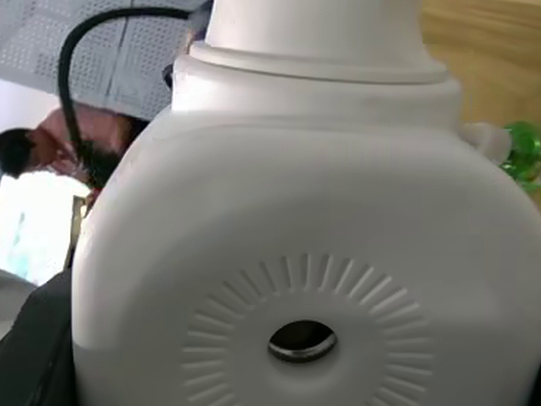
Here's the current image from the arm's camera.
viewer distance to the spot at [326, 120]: 0.06 m
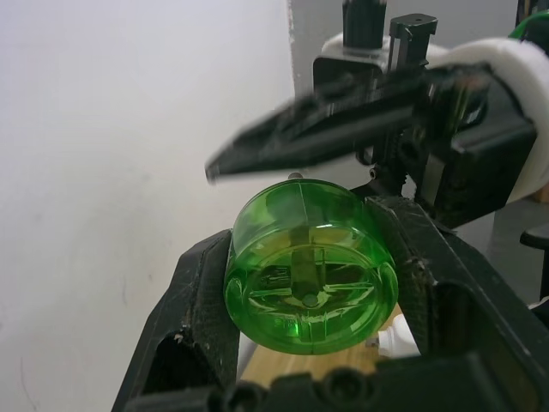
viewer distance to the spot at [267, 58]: 0.54 m
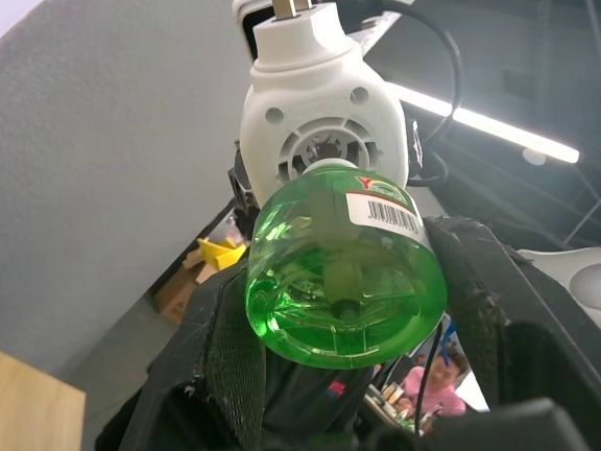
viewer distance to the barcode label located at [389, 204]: 0.09 m
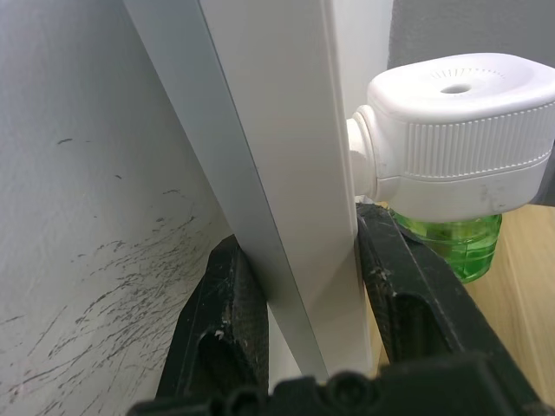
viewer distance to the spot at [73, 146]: 0.07 m
